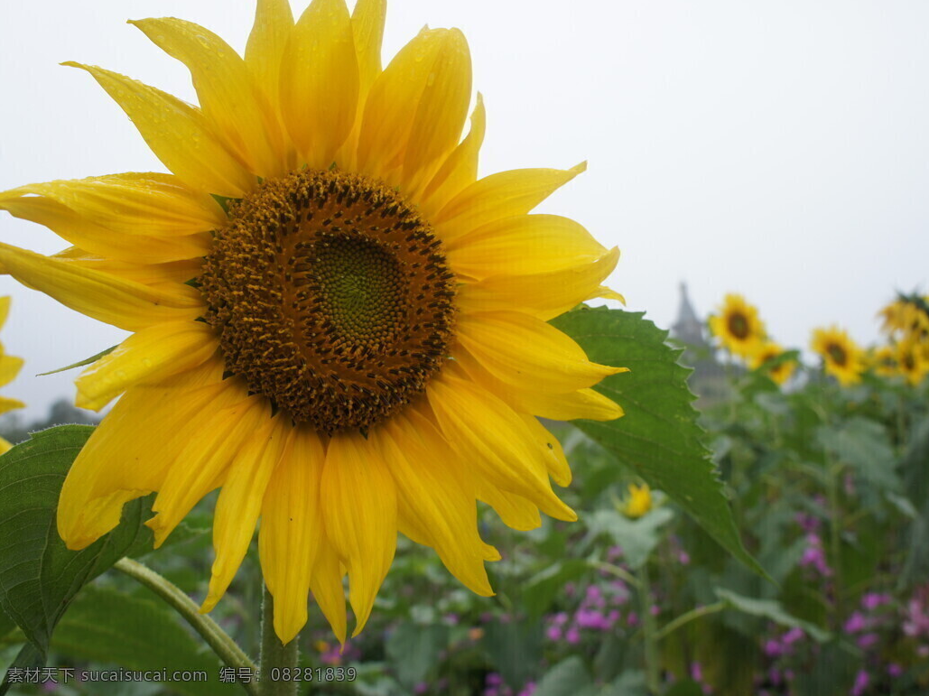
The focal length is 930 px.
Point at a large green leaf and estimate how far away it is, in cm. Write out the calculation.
Pixel: (654, 418)
Edges: (590, 308), (766, 576)
Size in pixels = sqrt((766 - 590)**2 + (576 - 308)**2) = 321 px
True size ~ 13.6 cm
Depth = focal length * true size / size in pixels = 930 * 13.6 / 321 = 39.4 cm
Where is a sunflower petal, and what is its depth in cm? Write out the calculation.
Pixel: (292, 532)
Edges: (282, 642), (301, 428)
Size in pixels = sqrt((301 - 282)**2 + (642 - 428)**2) = 215 px
True size ~ 7.8 cm
Depth = focal length * true size / size in pixels = 930 * 7.8 / 215 = 33.7 cm
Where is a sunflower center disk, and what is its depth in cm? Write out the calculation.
Pixel: (330, 299)
Edges: (257, 189), (403, 404)
Size in pixels = sqrt((403 - 257)**2 + (404 - 189)**2) = 260 px
True size ~ 10.4 cm
Depth = focal length * true size / size in pixels = 930 * 10.4 / 260 = 37.2 cm
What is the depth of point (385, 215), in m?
0.380
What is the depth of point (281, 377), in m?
0.356
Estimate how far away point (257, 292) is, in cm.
35.9
